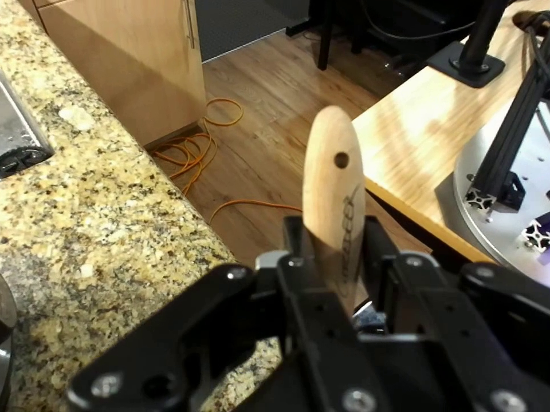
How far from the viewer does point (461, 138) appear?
1.678ft

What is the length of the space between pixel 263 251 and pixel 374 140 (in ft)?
3.210

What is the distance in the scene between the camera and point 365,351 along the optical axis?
0.082m

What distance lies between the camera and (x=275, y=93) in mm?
1983

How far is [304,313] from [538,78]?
0.572 metres

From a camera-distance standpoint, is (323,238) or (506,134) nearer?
(323,238)

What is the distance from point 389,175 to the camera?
47.4cm

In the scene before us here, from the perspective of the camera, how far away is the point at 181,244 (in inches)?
17.65

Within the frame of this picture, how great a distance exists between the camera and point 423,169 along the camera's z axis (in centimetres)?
48.0

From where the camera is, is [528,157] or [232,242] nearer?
[528,157]

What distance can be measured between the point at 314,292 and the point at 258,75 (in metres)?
2.076

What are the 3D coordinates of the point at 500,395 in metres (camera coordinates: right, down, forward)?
(0.037, 0.032, 0.072)

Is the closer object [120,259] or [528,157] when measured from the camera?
[120,259]

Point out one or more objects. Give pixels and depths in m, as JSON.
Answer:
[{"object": "wooden spoon", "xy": [330, 188], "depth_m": 0.148}]

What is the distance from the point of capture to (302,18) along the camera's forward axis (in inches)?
92.67

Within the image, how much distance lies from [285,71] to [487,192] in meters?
1.810

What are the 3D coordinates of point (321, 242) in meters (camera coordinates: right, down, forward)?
(0.017, 0.013, 0.151)

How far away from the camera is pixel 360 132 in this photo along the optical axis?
514 millimetres
